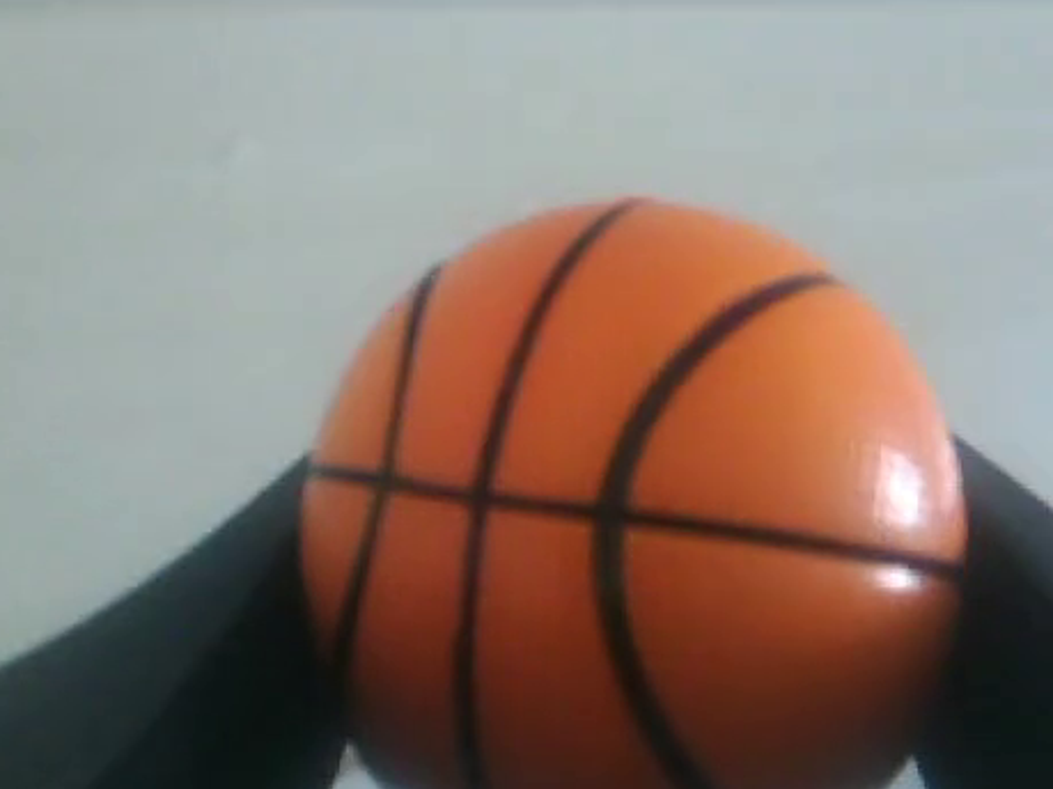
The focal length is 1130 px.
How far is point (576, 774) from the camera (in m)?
0.086
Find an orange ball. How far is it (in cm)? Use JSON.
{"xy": [636, 512], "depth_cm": 8.5}
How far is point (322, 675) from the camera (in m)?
0.093
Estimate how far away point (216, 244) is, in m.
0.265
